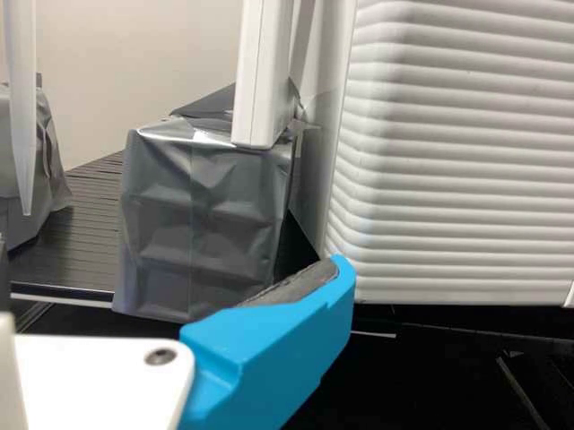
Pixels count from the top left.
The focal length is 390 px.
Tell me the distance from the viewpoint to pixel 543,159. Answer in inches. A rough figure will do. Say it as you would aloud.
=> Seven inches
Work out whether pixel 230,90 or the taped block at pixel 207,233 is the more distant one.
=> Pixel 230,90
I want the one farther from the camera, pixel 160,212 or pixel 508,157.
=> Pixel 160,212
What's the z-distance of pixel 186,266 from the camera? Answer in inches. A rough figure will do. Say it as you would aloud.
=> Nine inches
